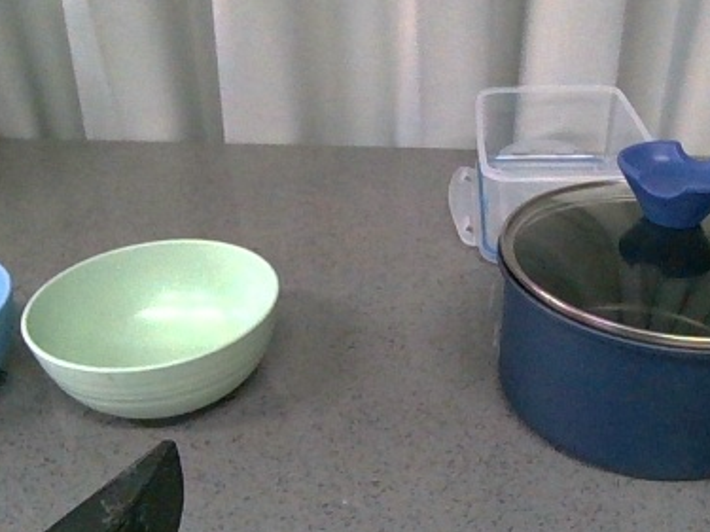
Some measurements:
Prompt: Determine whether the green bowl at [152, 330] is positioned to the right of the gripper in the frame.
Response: No

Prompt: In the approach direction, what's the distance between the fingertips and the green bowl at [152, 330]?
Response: Around 311 mm

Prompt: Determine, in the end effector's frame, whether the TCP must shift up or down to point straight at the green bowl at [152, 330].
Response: Down

